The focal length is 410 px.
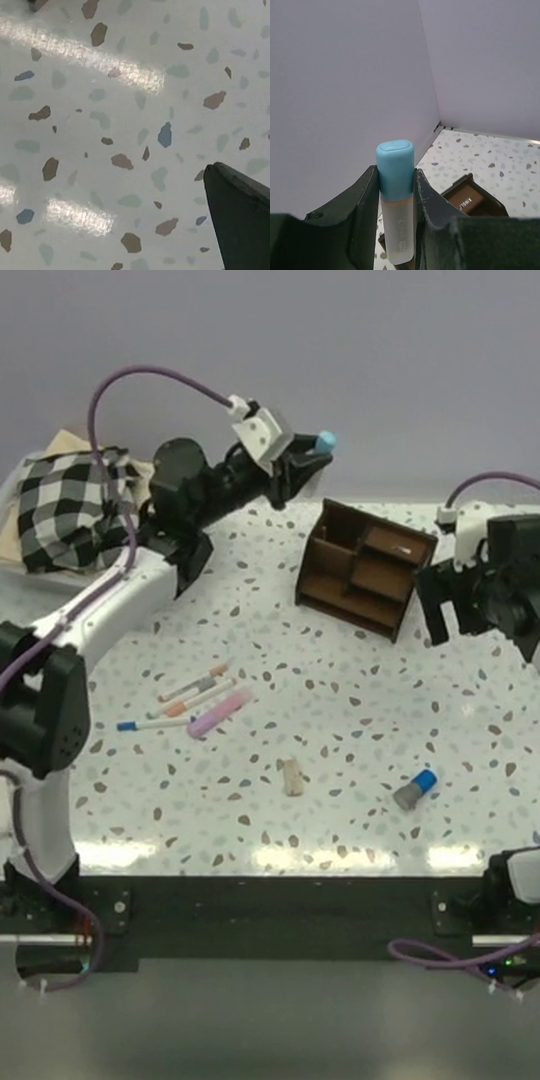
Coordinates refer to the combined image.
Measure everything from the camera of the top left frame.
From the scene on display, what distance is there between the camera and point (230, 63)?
0.366 m

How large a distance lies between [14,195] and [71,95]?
9.7cm

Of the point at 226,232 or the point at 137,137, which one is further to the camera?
the point at 137,137

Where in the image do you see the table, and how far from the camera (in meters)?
(187, 52), 0.356 meters

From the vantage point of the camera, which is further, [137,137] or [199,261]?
[199,261]

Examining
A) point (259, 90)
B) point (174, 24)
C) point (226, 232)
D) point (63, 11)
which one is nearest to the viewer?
point (226, 232)

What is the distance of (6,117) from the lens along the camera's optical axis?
0.328m

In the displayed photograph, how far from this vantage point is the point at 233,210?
0.412ft

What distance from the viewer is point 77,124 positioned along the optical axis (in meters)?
0.342

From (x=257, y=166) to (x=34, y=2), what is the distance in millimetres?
242

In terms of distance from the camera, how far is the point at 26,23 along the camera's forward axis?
0.321 metres

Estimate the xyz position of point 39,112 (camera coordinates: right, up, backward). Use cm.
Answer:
(-8.0, 1.9, -33.3)

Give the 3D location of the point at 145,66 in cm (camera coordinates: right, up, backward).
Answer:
(0.9, 5.8, -34.9)

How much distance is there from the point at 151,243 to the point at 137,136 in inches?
3.84

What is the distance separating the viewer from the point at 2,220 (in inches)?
13.31

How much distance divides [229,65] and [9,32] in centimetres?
19.1

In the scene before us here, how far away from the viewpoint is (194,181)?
373mm

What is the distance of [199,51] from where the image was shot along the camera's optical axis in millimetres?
358
